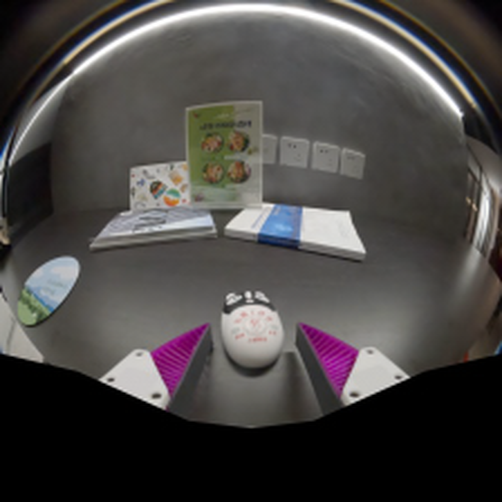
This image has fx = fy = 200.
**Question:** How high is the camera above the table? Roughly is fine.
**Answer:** Roughly 18cm

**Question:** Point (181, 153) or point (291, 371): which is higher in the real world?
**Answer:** Point (181, 153)

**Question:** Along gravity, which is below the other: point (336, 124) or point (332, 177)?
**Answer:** Point (332, 177)

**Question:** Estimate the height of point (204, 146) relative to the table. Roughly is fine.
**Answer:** Roughly 20cm

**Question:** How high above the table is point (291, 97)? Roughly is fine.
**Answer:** Roughly 38cm

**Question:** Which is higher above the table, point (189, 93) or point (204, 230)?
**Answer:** Point (189, 93)

